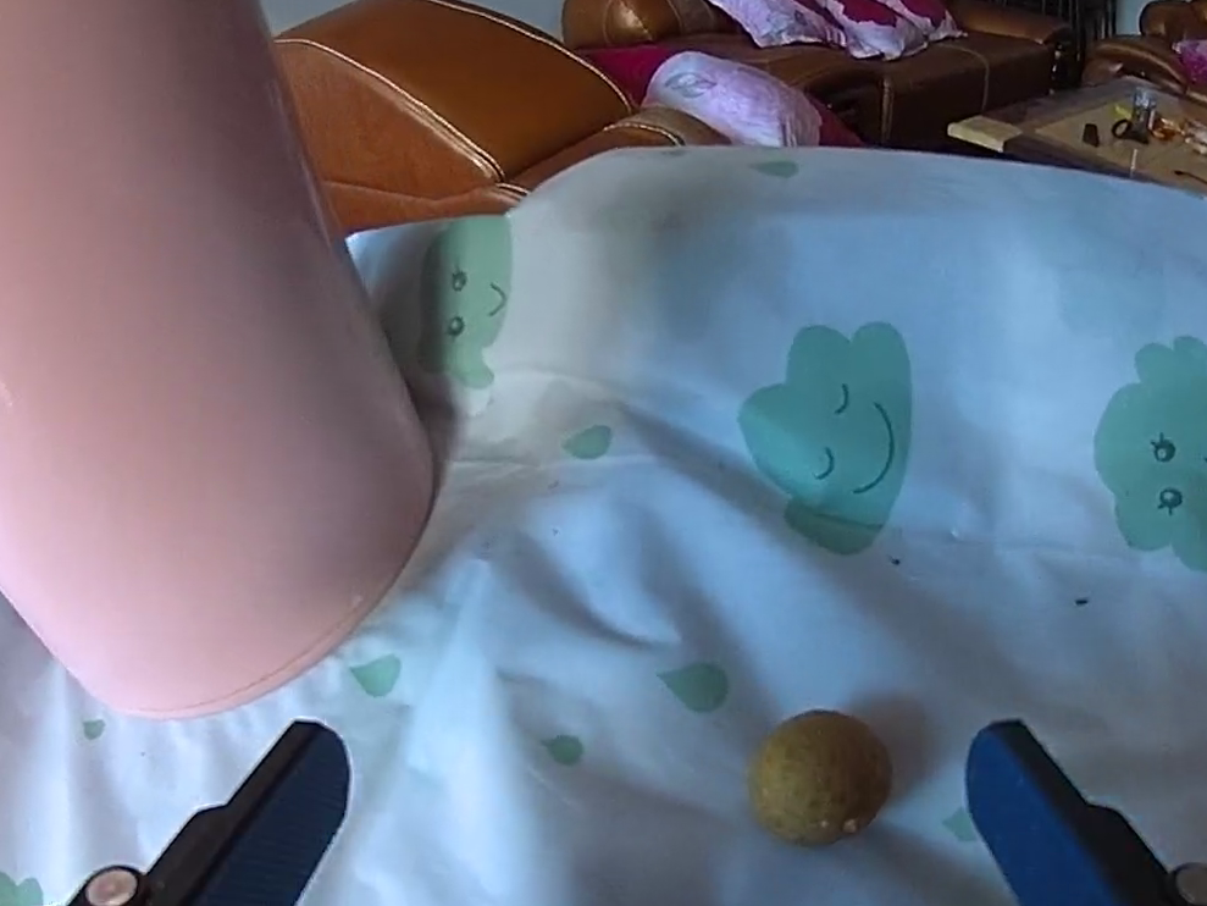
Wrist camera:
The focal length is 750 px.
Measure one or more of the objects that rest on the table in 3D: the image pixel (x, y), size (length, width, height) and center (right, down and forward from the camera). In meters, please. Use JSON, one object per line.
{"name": "small brown round fruit", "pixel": [820, 777], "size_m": [0.023, 0.022, 0.017], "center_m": [0.037, 0.058, 0.117]}

